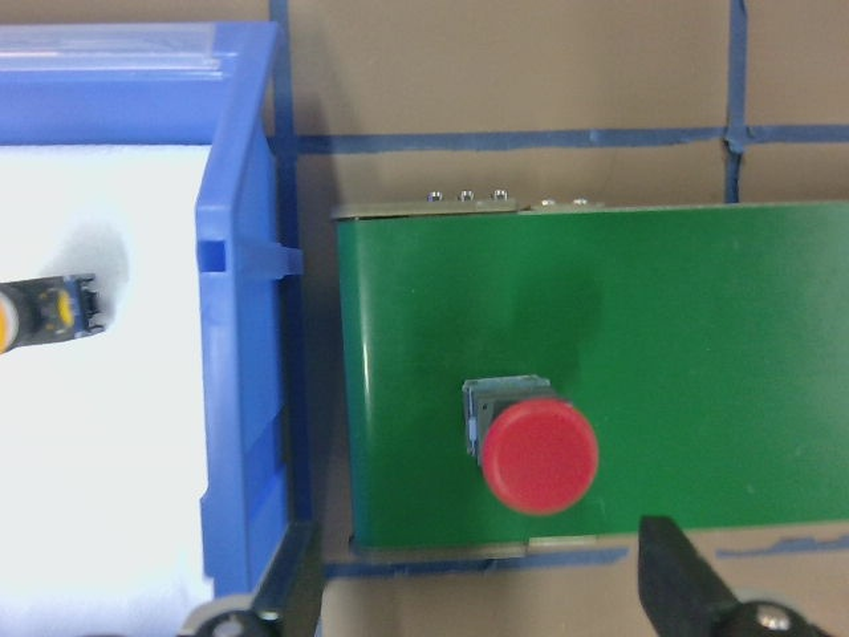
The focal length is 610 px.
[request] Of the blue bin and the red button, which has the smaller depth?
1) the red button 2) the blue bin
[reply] 1
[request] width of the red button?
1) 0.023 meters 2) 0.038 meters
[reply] 2
